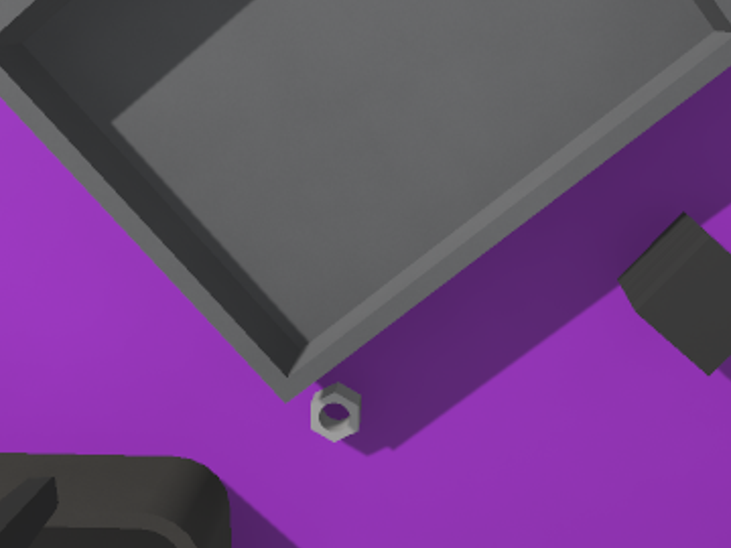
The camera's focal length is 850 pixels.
Tell me which of the nut near (327, 423) and the cube near (697, 295) is more distant from the lens. -> The nut is further.
Is the tray near (362, 29) less than 11 centimeters out from the lens? -> No.
What is the depth value of pixel (626, 51)? -> Roughly 20.1 centimeters.
In the actual world, the nut near (327, 423) is how far from the cube near (697, 295)? -> Roughly 10.5 centimeters.
Does pixel (149, 114) fall at a range of less than 9 centimeters from the camera? -> No.
So how far is pixel (228, 433) from the tray near (362, 29)? -> Best guess: 11.8 centimeters.
What's the camera depth reading for pixel (490, 327)? -> I'd say 23.1 centimeters.
Could you tell me how far apart pixel (165, 439) and pixel (149, 114) really are? -> About 9.2 centimeters.
